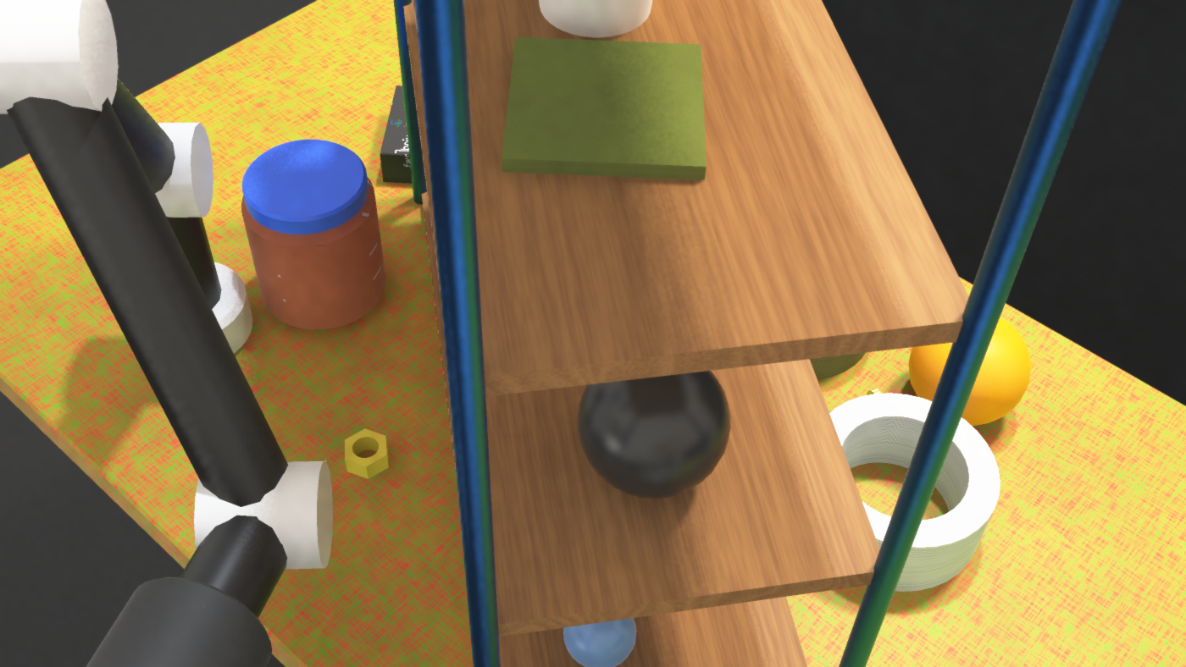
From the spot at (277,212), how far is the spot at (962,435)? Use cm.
44.3 centimeters

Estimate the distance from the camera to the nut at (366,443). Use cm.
82.1 centimeters

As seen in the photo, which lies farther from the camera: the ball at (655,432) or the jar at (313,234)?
The jar

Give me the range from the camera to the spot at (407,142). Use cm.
98.1 centimeters

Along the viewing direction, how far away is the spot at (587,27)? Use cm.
55.1 centimeters

